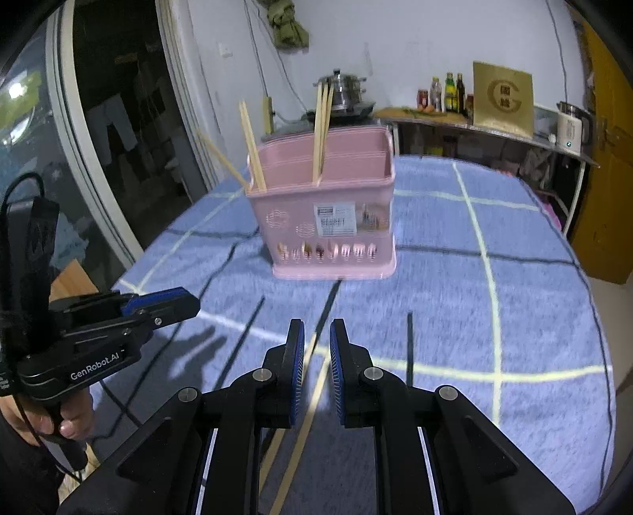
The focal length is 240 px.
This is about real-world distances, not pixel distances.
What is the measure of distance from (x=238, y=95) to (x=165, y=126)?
1994 millimetres

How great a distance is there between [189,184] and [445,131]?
6.406ft

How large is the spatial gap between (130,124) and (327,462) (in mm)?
2933

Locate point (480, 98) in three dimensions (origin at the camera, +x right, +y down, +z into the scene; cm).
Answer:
(70.5, -71.3, 66.3)

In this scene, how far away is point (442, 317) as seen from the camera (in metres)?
0.201

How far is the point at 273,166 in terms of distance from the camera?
245mm

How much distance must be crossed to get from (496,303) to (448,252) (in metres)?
0.090

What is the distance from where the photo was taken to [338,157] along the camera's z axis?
227 millimetres

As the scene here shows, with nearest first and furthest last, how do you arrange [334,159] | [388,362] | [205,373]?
1. [388,362]
2. [205,373]
3. [334,159]

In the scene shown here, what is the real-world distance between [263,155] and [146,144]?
3271 millimetres

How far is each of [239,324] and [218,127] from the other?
114.0 centimetres

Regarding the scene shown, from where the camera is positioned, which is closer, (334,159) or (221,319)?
(334,159)

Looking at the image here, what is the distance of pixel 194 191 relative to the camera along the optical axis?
1.829 m

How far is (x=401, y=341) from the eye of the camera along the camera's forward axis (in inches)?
7.66

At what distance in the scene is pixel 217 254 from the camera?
1.131ft

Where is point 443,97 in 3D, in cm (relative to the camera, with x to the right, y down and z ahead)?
(74.3, -97.5, 101.4)

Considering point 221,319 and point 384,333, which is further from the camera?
point 221,319

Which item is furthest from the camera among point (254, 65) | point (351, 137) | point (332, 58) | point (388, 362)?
point (332, 58)

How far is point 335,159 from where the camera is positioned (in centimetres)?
22.9

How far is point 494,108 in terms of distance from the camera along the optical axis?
0.651 metres

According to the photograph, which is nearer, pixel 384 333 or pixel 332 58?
pixel 384 333

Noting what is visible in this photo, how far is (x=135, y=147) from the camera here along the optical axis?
2.170 m

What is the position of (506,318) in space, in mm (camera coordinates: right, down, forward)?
(185, 51, 177)
